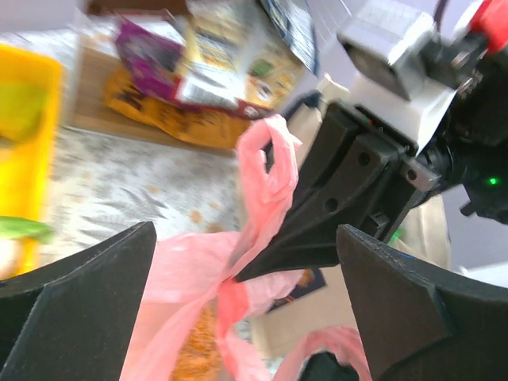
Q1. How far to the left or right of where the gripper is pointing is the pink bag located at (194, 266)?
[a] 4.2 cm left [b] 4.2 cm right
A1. [a] 4.2 cm left

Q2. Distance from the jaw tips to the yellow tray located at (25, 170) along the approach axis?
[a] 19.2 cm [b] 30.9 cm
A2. [a] 19.2 cm

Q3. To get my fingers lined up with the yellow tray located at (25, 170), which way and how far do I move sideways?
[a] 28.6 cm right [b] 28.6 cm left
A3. [b] 28.6 cm left

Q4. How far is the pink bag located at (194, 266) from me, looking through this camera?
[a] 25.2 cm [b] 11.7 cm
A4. [a] 25.2 cm

